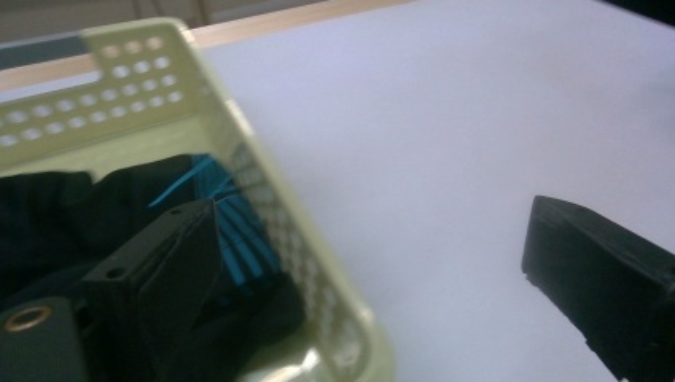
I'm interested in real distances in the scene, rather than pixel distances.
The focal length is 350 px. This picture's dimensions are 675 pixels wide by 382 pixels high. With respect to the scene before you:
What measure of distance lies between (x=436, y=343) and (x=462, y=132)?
0.195m

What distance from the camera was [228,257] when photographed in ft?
0.591

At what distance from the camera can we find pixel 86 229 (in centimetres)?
18.9

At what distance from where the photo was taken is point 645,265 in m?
0.063

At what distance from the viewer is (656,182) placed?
28.9 cm

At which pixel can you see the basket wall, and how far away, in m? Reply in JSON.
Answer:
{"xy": [78, 109], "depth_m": 0.261}

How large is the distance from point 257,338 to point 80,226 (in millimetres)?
116

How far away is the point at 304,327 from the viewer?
0.192 meters

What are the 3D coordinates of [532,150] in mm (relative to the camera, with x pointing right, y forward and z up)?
(174, 308, 37)

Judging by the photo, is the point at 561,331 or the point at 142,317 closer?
the point at 142,317

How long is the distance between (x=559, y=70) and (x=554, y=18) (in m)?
0.154

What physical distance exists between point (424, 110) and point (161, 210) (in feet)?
0.820

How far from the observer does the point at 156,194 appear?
0.660ft

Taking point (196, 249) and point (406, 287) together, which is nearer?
point (196, 249)

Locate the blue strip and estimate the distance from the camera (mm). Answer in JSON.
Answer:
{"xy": [239, 242], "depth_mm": 187}

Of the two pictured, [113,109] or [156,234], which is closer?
[156,234]

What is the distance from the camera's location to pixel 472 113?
1.113 feet

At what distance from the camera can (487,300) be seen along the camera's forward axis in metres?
0.216

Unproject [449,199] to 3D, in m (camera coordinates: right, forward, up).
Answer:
(0.086, 0.266, -0.007)
